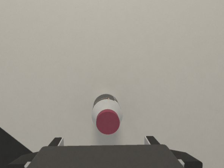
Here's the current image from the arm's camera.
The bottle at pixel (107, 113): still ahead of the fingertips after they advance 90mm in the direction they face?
no
